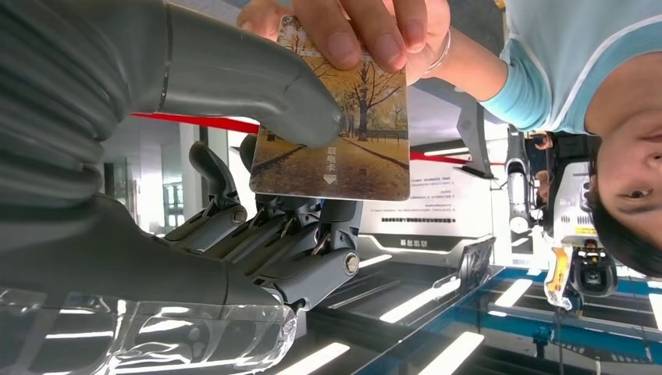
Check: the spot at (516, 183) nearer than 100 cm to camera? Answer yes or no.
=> No.
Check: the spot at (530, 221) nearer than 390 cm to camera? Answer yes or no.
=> Yes.
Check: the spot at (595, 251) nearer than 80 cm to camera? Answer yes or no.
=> No.
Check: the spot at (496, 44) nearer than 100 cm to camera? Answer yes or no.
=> No.
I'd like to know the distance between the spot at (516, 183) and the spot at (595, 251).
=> approx 43.2 cm
